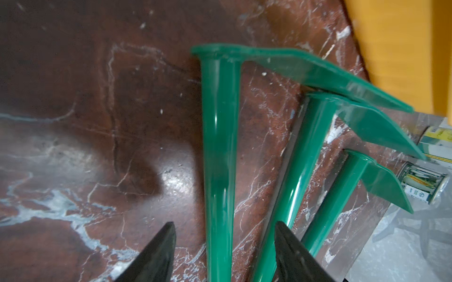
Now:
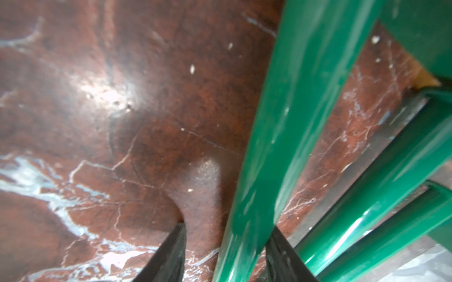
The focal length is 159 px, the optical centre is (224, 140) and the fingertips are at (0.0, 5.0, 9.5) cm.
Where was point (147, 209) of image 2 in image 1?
[145, 214]
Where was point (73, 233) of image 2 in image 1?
[89, 247]
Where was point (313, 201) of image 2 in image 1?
[269, 182]
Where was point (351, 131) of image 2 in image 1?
[274, 127]
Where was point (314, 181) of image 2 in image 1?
[263, 167]
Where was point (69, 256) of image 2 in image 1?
[85, 273]
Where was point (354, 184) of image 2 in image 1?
[288, 161]
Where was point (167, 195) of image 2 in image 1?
[158, 199]
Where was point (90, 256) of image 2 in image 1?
[102, 269]
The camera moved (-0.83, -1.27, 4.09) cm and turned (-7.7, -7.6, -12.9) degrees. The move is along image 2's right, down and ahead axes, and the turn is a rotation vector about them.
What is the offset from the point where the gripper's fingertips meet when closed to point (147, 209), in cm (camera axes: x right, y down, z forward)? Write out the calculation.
Match in image 1: (145, 214)
Lens distortion: small
Without the rotation = (145, 214) rotated by (7.7, 7.6, 12.9) degrees = (162, 171)
Shift in y = 171 - 209 = -38 px
Pixels from centre = 171 - 140 = 31 px
Depth = (focal length * move down - pixels from centre * move ahead) / shift = (159 * (-1.27) - 31 * 4.09) / (-38) = (-201.93 - 126.79) / (-38) = -328.72 / (-38) = 8.7 cm
Right of the camera ~ -4.2 cm
Down from the camera ~ 3.5 cm
From the fingertips = (right, down, depth) - fingertips = (-4.2, 3.5, 8.7) - (0.0, 5.0, 9.5) = (-4.2, -1.5, -0.8) cm
Is that point where the fingertips would close? maybe
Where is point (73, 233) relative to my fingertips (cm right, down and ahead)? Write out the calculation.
Match in image 1: (89, 247)
Lens distortion: small
Without the rotation = (89, 247) rotated by (7.7, 7.6, 12.9) degrees = (114, 185)
Shift in y = 185 - 233 = -48 px
Pixels from centre = 185 - 140 = 45 px
Depth = (focal length * move down - pixels from centre * move ahead) / shift = (159 * (-1.27) - 45 * 4.09) / (-48) = (-201.93 - 184.05) / (-48) = -385.98 / (-48) = 8.0 cm
Right of the camera ~ -7.7 cm
Down from the camera ~ 4.4 cm
From the fingertips = (right, down, depth) - fingertips = (-7.7, 4.4, 8.0) - (0.0, 5.0, 9.5) = (-7.7, -0.6, -1.5) cm
Is that point where the fingertips would close? no
